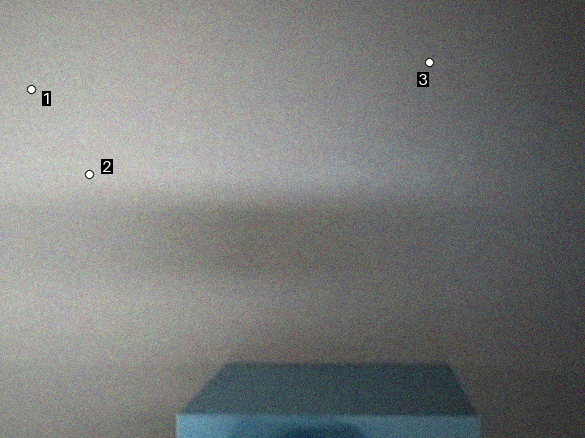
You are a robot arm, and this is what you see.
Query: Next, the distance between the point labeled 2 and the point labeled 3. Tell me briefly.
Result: The distance from the point labeled 2 to the point labeled 3 is 0.139 metres.
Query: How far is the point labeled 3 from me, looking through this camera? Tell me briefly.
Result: The estimated depth of the point labeled 3 from the camera is 0.290 metres.
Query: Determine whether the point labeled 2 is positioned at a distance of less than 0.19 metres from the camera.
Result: No.
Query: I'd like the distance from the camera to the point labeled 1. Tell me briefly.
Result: Along the camera's viewing axis, the point labeled 1 is 0.304 metres out.
